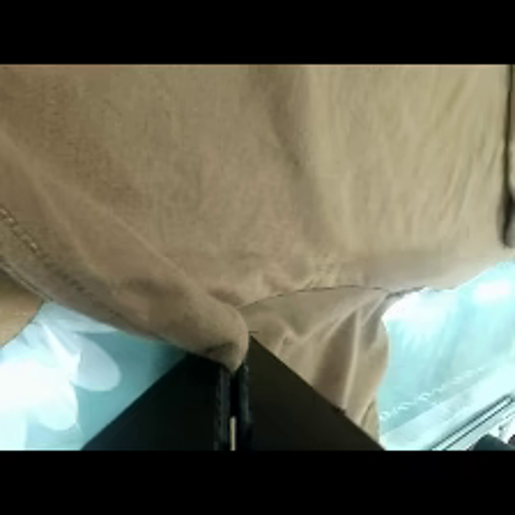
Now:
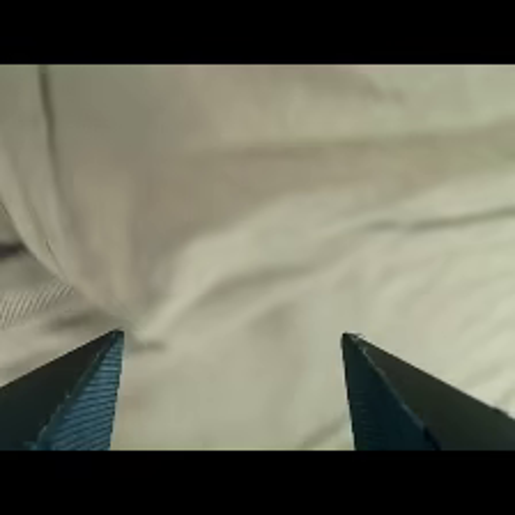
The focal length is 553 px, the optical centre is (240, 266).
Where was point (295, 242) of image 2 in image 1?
out of view
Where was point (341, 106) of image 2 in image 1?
out of view
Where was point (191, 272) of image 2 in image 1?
out of view
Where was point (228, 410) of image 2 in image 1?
out of view
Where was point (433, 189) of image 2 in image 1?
out of view
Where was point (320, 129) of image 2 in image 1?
out of view
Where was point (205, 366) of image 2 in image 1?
out of view
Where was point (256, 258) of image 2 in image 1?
out of view
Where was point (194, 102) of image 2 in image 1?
out of view
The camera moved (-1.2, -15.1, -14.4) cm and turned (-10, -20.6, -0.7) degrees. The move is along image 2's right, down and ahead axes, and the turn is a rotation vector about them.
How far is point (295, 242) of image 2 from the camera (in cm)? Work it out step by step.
In image 1: out of view, so can't triangulate
Depth by eye ~ 23.3 cm
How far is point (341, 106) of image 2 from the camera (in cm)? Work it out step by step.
In image 1: out of view, so can't triangulate
Depth by eye ~ 20.9 cm
